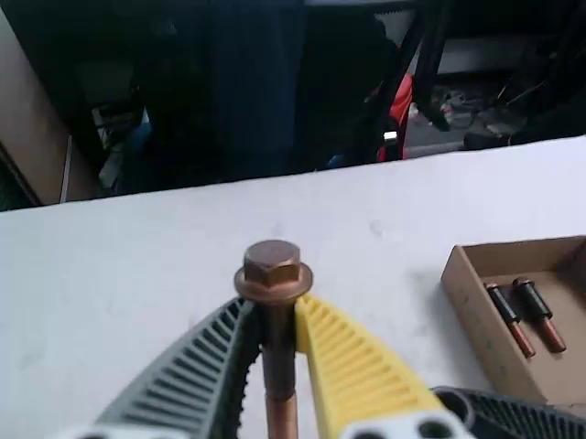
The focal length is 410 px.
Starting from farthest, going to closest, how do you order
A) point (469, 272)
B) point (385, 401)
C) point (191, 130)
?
point (191, 130) → point (469, 272) → point (385, 401)

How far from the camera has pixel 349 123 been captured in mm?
797

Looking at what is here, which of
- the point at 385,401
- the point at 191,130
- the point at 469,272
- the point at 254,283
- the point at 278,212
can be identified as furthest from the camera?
the point at 191,130

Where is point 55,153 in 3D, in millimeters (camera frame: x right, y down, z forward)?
(-774, -223, 1346)

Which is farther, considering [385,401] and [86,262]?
[86,262]

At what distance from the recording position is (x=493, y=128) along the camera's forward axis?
208.5 centimetres

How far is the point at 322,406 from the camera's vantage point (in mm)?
86

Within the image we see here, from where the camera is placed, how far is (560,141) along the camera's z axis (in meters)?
0.634

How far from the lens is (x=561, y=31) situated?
7.201 ft

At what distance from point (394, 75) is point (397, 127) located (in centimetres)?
14.8

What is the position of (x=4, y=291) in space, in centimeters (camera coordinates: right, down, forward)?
(-28.1, 6.7, 40.1)

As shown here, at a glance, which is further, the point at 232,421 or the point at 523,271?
the point at 523,271

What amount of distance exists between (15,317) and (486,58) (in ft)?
8.628

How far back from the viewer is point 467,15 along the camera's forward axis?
2.182 m

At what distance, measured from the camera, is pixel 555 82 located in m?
2.076

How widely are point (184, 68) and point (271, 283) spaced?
1.654 ft

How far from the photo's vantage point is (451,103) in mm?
2278

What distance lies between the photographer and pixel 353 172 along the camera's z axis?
56.0 centimetres

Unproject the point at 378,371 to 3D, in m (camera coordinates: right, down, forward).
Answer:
(0.019, 0.033, 0.091)

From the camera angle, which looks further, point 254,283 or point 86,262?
point 86,262

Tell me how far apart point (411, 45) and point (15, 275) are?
2.111 ft

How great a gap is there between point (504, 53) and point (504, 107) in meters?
0.372

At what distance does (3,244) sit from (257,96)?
0.335m
